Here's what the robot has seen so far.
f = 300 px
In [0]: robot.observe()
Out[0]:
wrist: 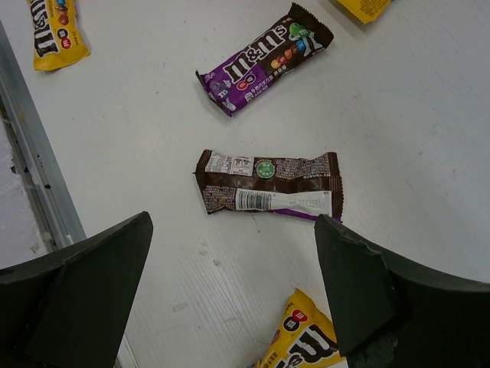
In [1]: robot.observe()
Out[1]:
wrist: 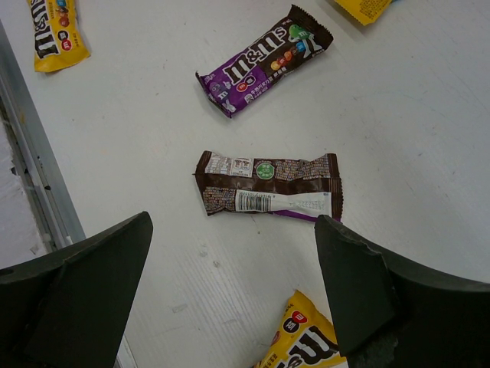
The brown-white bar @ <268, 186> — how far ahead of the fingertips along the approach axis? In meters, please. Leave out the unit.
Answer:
0.09
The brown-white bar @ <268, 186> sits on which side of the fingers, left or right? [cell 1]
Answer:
right
